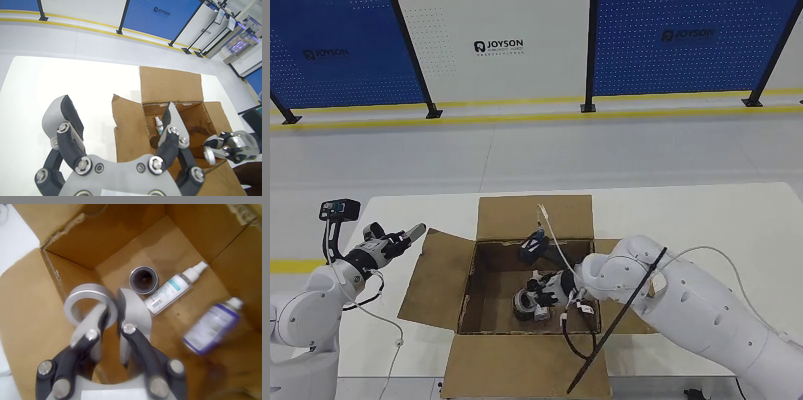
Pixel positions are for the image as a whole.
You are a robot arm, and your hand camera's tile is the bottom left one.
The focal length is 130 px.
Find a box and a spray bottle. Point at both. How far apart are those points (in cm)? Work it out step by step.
Box: at (200, 218), depth ≈ 18.2 cm
Spray bottle: at (172, 289), depth ≈ 24.2 cm
Gap across the image ≈ 10.2 cm
Depth gap = 24.2 − 18.2 = 6.0 cm
Distance = √(gap across the image² + depth gap²) = √(10.2² + 6.0²) = 11.8 cm
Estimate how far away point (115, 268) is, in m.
0.325
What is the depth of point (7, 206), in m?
1.703
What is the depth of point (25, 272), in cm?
20.7
